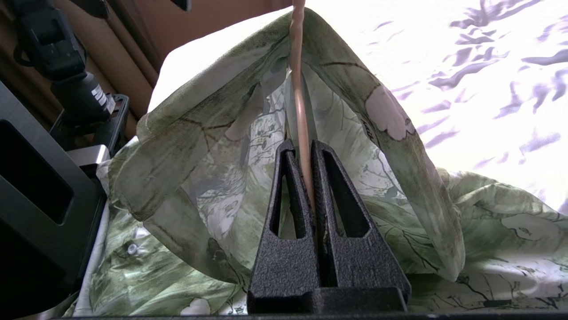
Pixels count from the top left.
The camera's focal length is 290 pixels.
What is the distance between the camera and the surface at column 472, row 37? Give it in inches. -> Maybe 19.5 in.
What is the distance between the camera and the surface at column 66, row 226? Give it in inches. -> Maybe 15.2 in.
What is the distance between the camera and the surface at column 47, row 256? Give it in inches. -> Maybe 13.5 in.
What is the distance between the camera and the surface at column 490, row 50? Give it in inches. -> Maybe 18.1 in.
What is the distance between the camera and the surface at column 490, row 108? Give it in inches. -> Maybe 14.5 in.
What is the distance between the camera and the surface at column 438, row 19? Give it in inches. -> Maybe 22.0 in.
